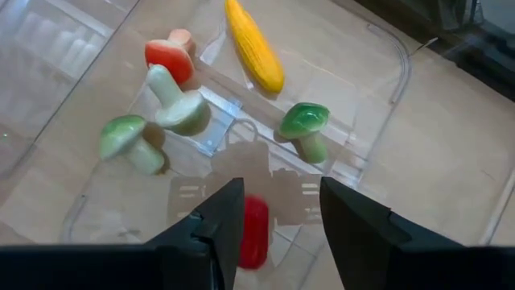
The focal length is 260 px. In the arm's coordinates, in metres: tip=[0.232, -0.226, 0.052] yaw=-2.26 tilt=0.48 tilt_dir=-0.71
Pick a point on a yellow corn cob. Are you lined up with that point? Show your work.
Yellow corn cob: at (253, 46)
Spot straight below the gripper: (273, 184)
Gap right in the picture ≈ -0.013 m
Gap up in the picture ≈ 0.080 m
Picture right, in the arm's axes = (cos(yaw), sin(yaw)) = (cos(-2.26), sin(-2.26)) = (-0.636, -0.772)
Picture up, in the arm's axes = (-sin(yaw), cos(yaw)) = (0.772, -0.636)
Move = gap right × picture right + gap up × picture up = -0.013 × (-0.636, -0.772) + 0.080 × (0.772, -0.636) = (0.070, -0.041) m
Goal = tip + move = (0.232, -0.226) + (0.070, -0.041) = (0.302, -0.267) m
Distance to move = √(0.070² + (-0.041)²) = 0.081 m
Lined up (within 0.02 m)? 0.081 ≥ 0.02, so no
